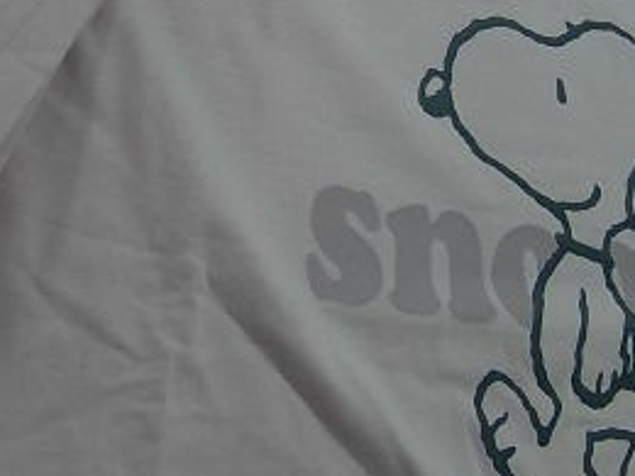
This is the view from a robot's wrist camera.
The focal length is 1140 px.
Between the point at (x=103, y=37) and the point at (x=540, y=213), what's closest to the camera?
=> The point at (x=103, y=37), I think.
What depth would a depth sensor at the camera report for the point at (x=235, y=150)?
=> Around 31.9 centimetres.
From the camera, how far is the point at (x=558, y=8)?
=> About 40.6 centimetres.
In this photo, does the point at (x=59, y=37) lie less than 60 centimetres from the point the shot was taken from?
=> Yes
